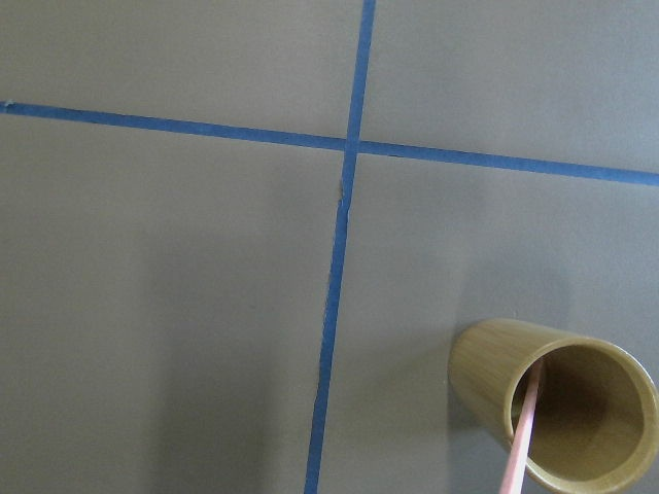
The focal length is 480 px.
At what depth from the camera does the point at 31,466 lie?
0.369 metres

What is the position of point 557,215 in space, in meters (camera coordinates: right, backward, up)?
(0.181, -0.380, 0.024)

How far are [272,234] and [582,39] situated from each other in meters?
0.299

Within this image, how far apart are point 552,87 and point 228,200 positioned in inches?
10.94

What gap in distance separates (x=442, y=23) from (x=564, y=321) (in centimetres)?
26.0

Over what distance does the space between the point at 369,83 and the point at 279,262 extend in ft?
0.533

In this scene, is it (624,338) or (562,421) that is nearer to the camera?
(562,421)

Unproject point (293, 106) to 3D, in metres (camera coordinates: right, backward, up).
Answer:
(-0.030, -0.386, 0.113)

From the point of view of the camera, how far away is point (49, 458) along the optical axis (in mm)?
369

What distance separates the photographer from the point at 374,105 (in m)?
0.386

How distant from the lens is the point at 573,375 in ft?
1.064

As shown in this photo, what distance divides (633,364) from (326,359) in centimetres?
20.6

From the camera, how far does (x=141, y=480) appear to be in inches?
14.49

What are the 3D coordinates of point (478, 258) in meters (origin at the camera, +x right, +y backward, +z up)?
(0.117, -0.378, -0.011)

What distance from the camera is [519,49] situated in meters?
0.388

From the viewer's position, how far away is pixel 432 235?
379 mm

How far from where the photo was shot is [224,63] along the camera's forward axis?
1.275 feet

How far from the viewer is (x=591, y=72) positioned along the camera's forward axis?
0.387 m

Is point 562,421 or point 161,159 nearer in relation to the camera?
point 562,421

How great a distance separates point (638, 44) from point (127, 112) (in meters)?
0.422

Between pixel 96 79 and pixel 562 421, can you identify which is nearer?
pixel 562 421
